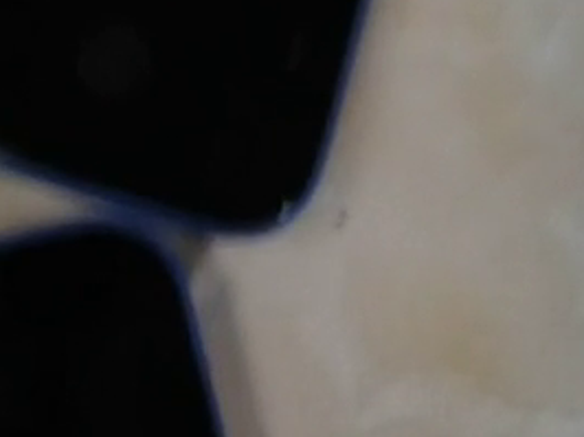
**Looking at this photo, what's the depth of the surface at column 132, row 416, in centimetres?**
Approximately 15.0 centimetres.

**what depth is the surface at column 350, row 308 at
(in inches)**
Approximately 6.5 inches.

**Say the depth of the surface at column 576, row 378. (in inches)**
Approximately 6.8 inches.

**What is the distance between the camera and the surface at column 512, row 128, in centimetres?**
Approximately 17.4 centimetres.

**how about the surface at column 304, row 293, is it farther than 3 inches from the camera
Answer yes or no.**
Yes.

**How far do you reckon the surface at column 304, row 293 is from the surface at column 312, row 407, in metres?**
Approximately 0.017 metres.

